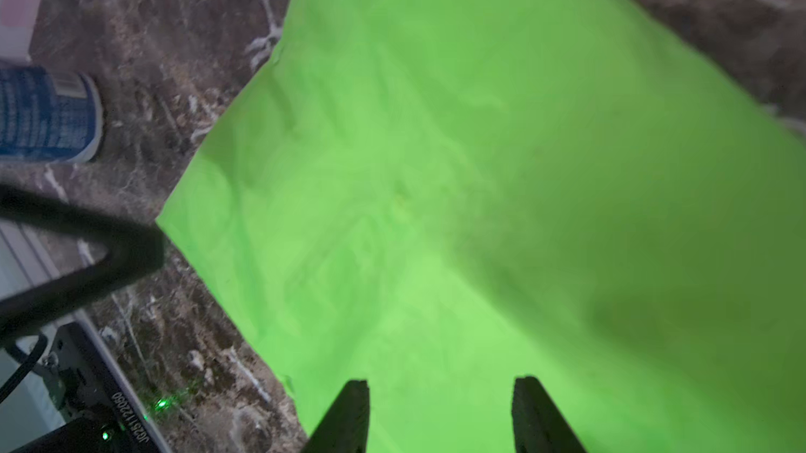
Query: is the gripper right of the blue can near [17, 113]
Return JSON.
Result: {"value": true}
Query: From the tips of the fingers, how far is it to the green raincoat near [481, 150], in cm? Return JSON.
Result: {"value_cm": 8.1}
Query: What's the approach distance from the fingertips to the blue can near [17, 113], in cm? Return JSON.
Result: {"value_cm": 16.4}
